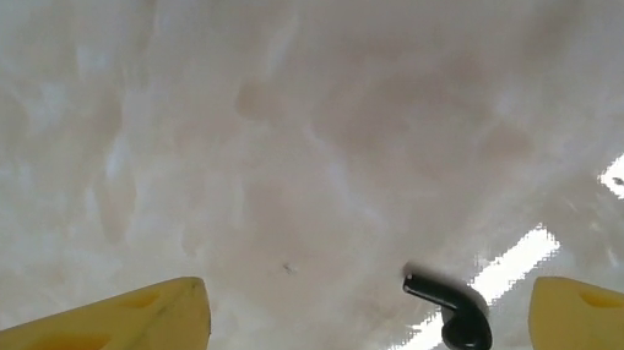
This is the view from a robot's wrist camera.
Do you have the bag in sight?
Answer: nope
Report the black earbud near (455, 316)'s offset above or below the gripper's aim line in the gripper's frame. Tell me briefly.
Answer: Approximately 5.2 centimetres down.
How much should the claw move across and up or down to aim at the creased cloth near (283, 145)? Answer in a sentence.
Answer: I don't see the creased cloth anywhere in the frame.
